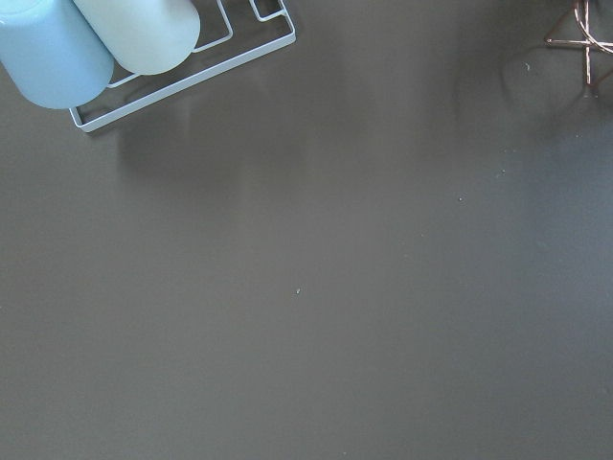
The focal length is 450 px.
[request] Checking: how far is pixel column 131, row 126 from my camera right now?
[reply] approximately 433 mm
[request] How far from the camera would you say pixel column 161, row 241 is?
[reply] approximately 417 mm
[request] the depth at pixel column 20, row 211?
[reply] approximately 425 mm
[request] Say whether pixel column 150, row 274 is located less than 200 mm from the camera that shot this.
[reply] no
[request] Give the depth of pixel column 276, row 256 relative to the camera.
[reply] approximately 411 mm
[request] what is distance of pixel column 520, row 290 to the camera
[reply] approximately 399 mm
